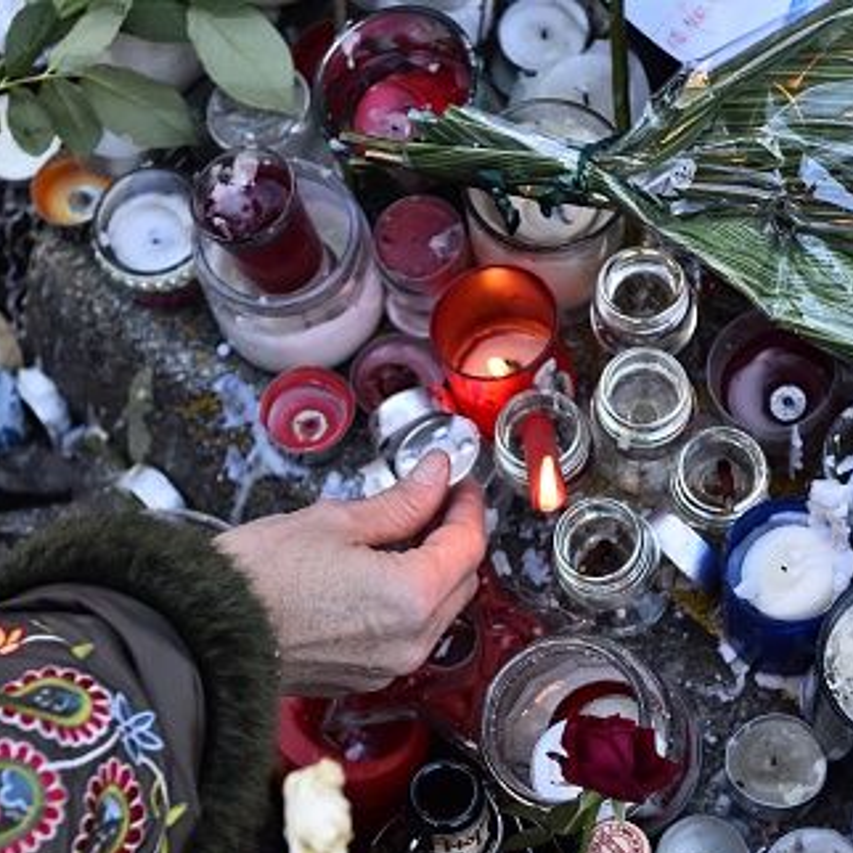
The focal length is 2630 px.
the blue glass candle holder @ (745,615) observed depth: 100.0 centimeters
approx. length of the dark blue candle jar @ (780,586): 6.6 centimeters
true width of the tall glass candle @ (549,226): 6.1 centimeters
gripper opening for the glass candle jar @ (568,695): 8.2 centimeters
